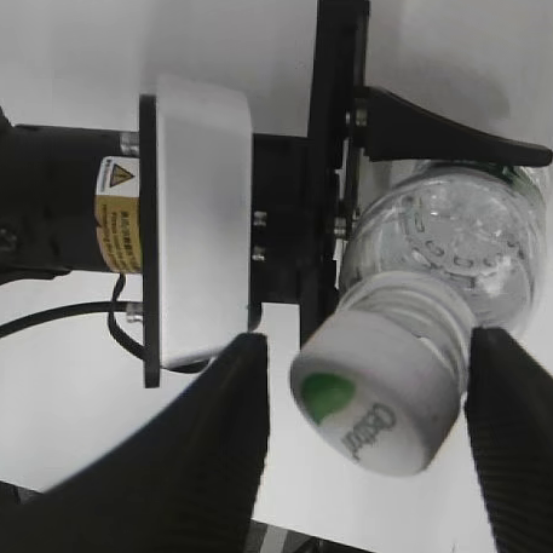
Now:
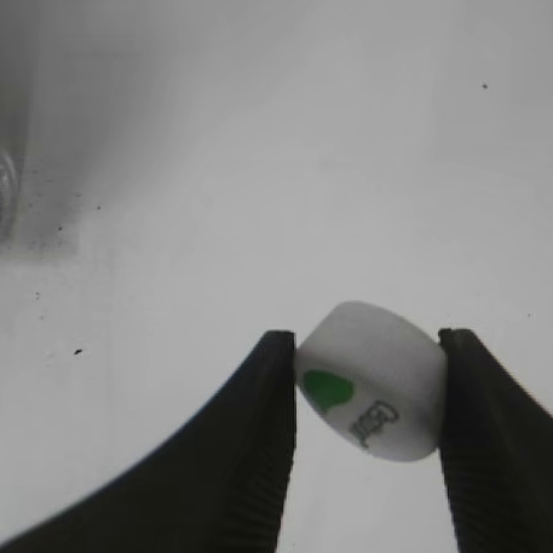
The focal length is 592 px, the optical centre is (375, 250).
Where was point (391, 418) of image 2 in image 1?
moved
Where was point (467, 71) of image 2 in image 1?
out of view
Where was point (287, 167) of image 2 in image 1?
out of view
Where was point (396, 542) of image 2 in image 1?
out of view
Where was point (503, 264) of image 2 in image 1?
out of view
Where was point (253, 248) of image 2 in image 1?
out of view
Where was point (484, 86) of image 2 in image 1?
out of view
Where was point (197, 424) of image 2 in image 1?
on the gripper
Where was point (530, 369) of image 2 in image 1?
out of view
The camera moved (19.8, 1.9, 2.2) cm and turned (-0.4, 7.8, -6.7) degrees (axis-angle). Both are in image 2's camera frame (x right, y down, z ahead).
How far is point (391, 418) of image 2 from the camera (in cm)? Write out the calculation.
Match in image 1: it moved, so can't triangulate
Estimated depth ≈ 10.9 cm
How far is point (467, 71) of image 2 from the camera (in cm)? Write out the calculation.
Match in image 1: out of view, so can't triangulate
Estimated depth ≈ 21.1 cm
